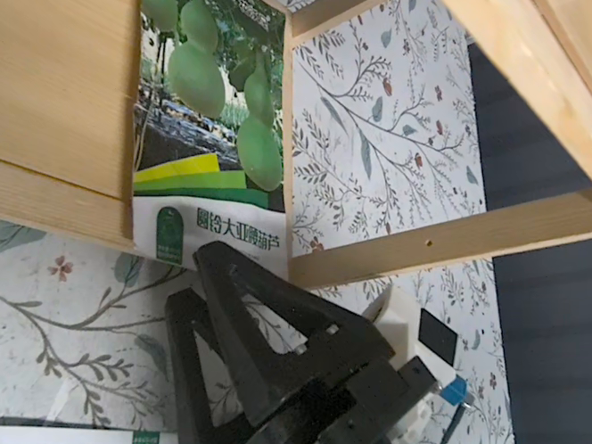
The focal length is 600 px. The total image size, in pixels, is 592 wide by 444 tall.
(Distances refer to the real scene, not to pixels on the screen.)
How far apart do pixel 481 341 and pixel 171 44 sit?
1.449 ft

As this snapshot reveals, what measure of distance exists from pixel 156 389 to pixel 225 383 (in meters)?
0.034

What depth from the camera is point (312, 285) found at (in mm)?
347

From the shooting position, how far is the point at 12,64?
0.243 metres

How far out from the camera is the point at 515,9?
0.129 meters

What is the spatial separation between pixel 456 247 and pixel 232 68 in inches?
6.12

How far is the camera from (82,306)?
0.887ft

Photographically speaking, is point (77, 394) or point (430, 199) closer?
point (77, 394)

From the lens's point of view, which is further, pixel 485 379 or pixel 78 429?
pixel 485 379

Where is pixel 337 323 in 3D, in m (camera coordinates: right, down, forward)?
(0.019, 0.043, 0.268)

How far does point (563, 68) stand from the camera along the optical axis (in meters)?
0.153

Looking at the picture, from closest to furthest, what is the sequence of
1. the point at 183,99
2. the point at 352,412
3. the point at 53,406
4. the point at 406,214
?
the point at 352,412, the point at 53,406, the point at 183,99, the point at 406,214

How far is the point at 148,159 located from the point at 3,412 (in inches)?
4.68

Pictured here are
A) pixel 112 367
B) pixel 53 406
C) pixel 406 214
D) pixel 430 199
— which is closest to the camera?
pixel 53 406

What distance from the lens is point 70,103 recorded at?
0.857 ft

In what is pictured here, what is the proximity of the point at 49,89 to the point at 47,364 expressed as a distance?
0.109m

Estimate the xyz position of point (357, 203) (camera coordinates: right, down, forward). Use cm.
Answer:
(4.9, -1.3, 47.2)

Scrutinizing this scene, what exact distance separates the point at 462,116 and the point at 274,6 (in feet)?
1.151

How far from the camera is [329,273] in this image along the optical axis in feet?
1.110

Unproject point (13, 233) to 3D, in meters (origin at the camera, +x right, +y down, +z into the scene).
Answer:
(-0.119, 0.005, 0.252)

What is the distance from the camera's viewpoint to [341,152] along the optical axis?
1.540 feet

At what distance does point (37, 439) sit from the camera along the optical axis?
0.238m

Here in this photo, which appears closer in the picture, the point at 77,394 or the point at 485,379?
the point at 77,394
